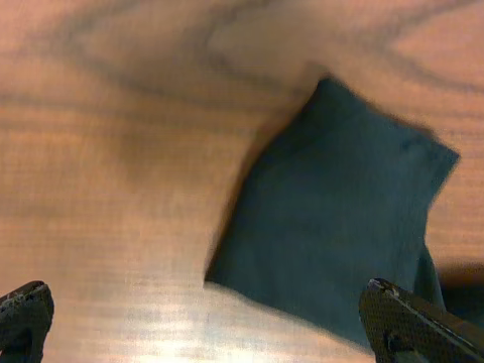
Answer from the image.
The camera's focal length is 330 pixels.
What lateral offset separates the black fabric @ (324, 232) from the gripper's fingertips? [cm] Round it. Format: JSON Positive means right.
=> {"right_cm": 7}
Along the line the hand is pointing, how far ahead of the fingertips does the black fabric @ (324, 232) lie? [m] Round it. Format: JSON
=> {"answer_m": 0.10}
